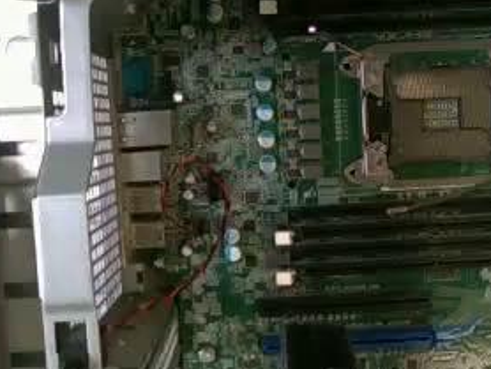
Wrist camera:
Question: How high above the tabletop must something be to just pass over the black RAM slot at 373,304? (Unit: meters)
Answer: 0.021

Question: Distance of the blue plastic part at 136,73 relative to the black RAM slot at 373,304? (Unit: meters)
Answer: 0.171

